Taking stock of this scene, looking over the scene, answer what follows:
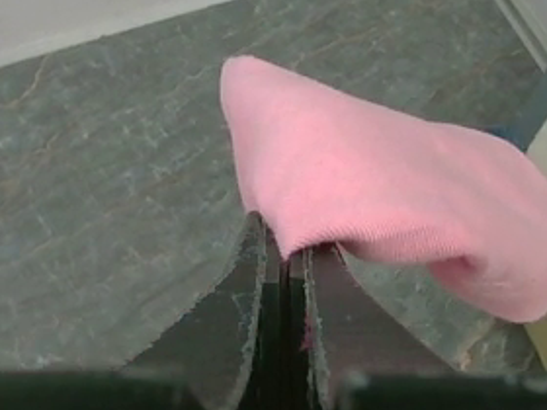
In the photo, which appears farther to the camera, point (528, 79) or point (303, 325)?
point (528, 79)

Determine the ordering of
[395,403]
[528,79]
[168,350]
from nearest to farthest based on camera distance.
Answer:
[395,403] → [168,350] → [528,79]

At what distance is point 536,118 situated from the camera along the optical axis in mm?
470

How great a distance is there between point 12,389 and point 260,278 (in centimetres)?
7.3

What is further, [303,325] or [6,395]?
[303,325]

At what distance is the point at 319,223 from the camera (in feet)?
0.44

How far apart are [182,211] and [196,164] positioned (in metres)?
0.04

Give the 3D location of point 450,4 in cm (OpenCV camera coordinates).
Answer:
(16.9, -19.1, 70.8)

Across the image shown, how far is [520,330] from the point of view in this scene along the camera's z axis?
0.56 m

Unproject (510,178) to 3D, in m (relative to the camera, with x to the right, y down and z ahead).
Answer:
(0.054, -0.006, 0.174)

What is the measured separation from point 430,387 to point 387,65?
0.67 meters

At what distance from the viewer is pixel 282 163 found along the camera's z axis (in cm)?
15.2

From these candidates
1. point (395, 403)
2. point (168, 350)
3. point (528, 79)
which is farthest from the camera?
point (528, 79)

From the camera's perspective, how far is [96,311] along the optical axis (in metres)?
0.59

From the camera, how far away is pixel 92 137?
671mm

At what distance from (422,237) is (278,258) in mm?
36

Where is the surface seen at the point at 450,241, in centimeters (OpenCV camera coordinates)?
(3.4, 0.7, 14.6)

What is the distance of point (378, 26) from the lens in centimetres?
70.4

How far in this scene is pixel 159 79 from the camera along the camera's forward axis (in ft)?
2.29

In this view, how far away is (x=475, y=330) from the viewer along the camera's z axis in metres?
0.56

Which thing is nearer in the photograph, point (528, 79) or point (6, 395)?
point (6, 395)

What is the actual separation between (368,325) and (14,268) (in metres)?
0.57

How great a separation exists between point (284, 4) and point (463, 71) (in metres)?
0.18
